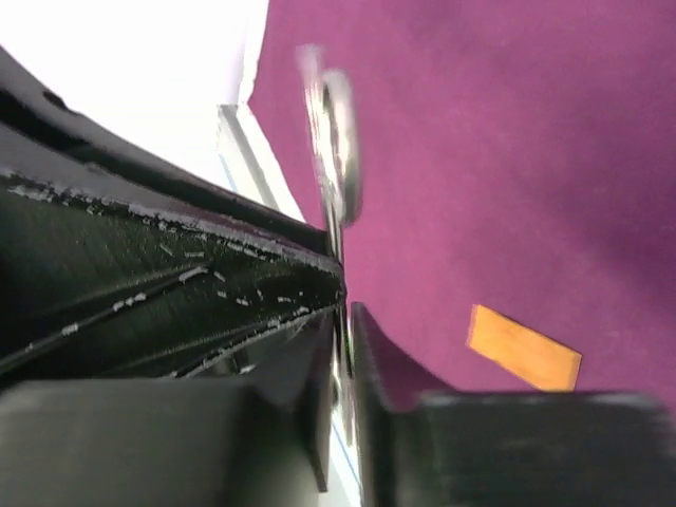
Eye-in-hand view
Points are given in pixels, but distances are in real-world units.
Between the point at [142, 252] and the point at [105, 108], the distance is 47 centimeters.
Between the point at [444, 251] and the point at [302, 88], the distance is 19 centimeters.
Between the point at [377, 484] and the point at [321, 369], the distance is 3 centimeters.
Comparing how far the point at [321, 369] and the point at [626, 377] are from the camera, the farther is the point at [626, 377].
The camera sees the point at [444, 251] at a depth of 23 centimeters.
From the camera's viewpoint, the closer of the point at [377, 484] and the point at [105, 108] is the point at [377, 484].
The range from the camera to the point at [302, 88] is 34 centimeters.
